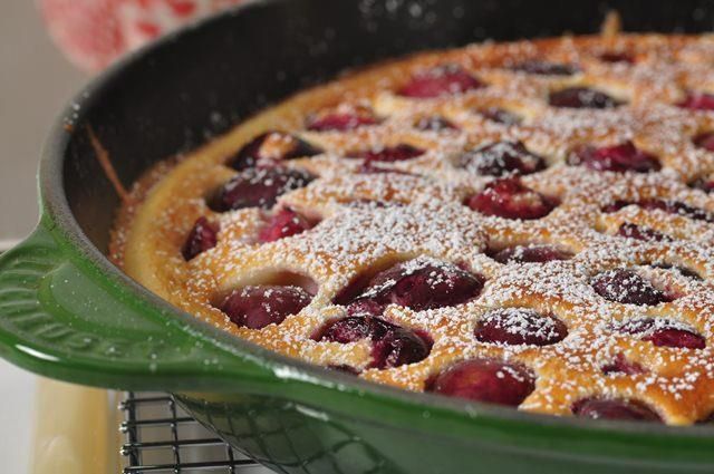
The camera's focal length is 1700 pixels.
Where along the depth axis is the cherry near x=417, y=287, counting from the camera in metres?
0.330 metres

longest dimension the cherry near x=417, y=287
(Unit: metres)
0.027 metres

